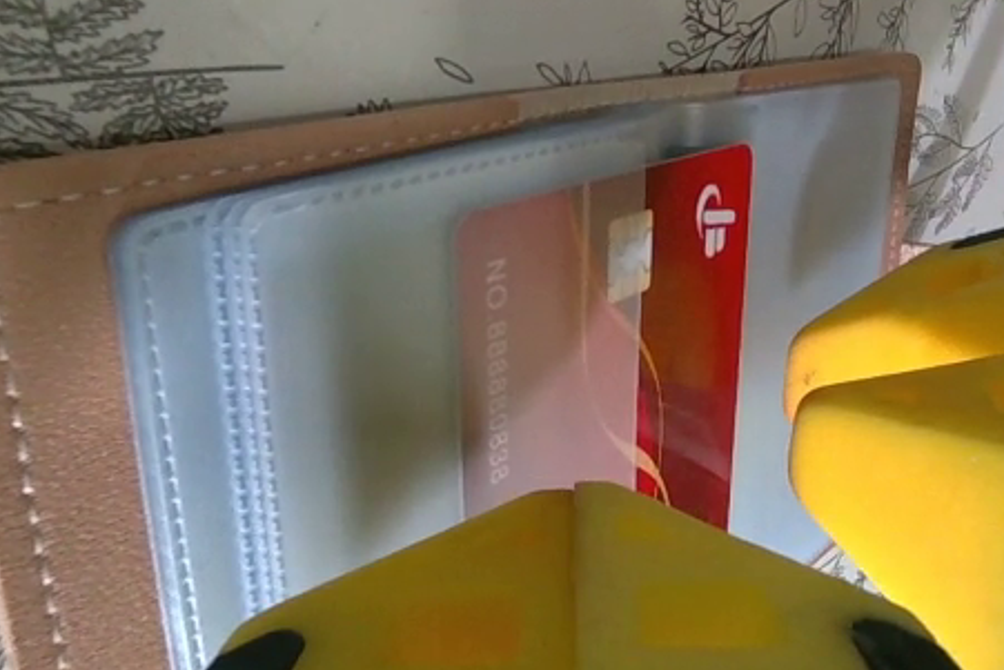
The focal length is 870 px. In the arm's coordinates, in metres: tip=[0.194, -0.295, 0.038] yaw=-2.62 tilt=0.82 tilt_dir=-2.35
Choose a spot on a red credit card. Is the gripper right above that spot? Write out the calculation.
Red credit card: pixel (697, 194)
Spot straight below the gripper: (490, 482)
Error right in the image ≈ 0.041 m
Error up in the image ≈ 0.028 m
Image right, in the arm's axes = (cos(yaw), sin(yaw)) = (cos(-2.62), sin(-2.62)) = (-0.867, -0.498)
Image up, in the arm's axes = (-sin(yaw), cos(yaw)) = (0.498, -0.867)
Move = error right · image right + error up · image up = 0.041 · (-0.867, -0.498) + 0.028 · (0.498, -0.867) = (-0.022, -0.045) m
Goal = tip + move = (0.194, -0.295) + (-0.022, -0.045) = (0.172, -0.340) m
Distance to move = √((-0.022)² + (-0.045)²) = 0.050 m
Lined up (within 0.02 m)? 0.050 ≥ 0.02, so no
